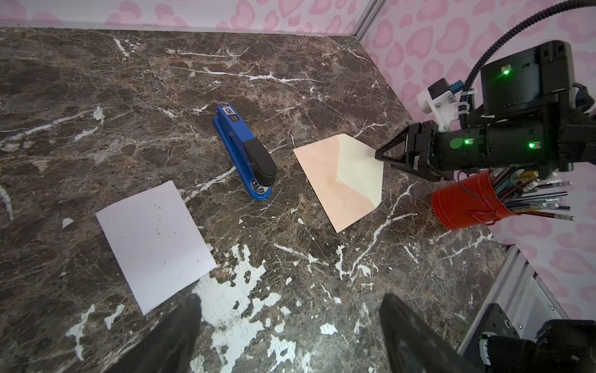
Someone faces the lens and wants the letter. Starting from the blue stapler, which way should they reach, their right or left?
right
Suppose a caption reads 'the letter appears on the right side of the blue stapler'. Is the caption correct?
no
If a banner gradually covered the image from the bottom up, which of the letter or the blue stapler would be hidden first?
the letter
